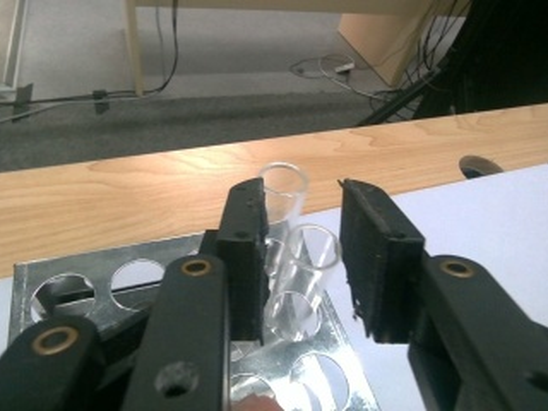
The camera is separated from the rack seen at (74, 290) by 5 in.
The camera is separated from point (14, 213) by 9 in.
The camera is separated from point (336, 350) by 5 in.
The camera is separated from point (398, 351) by 8 in.
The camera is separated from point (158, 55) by 65 in.
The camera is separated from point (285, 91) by 64 in.
